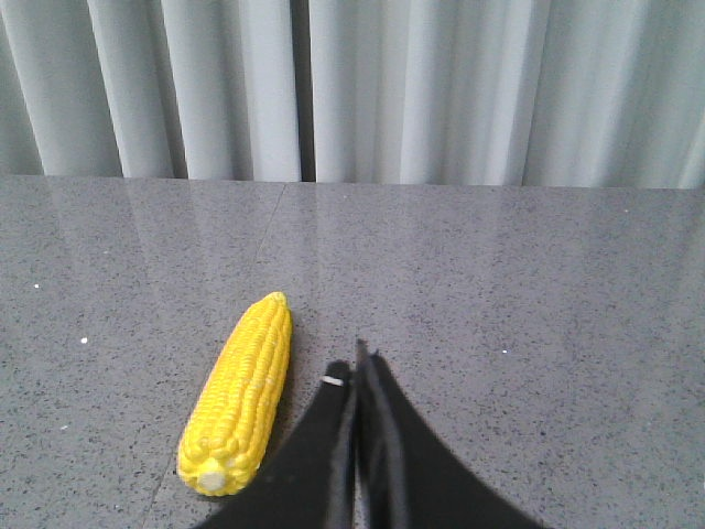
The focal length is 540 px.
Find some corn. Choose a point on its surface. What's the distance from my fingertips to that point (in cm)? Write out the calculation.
Where the fingertips would meet: pixel (362, 400), depth: about 11.7 cm
Corn: pixel (228, 429), depth: about 29.9 cm
Ahead = object depth - fingertip depth = 29.9 - 11.7 = 18.2 cm
Right of the fingertips: about -6.9 cm
Down from the fingertips: about 6.5 cm
Distance = sqrt(ahead^2 + right^2 + down^2) = sqrt(18.2^2 + (-6.9)^2 + 6.5^2) = 20.5 cm
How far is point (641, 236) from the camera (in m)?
0.596
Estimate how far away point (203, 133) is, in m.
0.716
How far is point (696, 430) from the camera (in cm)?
36.1
